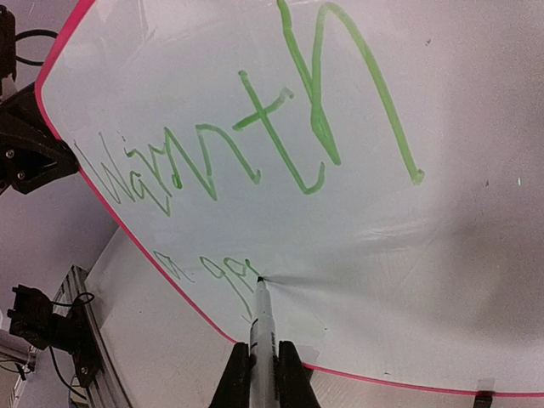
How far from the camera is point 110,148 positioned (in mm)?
138

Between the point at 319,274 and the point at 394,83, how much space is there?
91 mm

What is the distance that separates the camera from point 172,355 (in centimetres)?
33.1

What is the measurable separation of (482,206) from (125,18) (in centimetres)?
13.1

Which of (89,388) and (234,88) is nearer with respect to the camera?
(234,88)

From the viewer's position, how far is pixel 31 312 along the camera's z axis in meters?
0.344

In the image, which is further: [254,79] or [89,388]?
[89,388]

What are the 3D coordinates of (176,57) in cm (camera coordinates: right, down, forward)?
(-2.9, -4.8, 8.4)

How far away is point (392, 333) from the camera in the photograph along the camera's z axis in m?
0.139

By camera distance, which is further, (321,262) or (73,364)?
(73,364)

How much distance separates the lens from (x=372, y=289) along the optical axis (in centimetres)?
12.0

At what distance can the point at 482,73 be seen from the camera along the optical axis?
5.1cm

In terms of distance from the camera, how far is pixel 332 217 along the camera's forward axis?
103mm

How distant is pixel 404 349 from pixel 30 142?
0.271 meters

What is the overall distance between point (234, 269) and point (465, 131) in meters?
0.135

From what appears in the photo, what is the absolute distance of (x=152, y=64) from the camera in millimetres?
90

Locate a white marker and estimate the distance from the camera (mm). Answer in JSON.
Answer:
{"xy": [261, 319], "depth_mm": 116}

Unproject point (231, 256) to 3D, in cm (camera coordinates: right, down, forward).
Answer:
(-1.8, 2.7, 15.4)
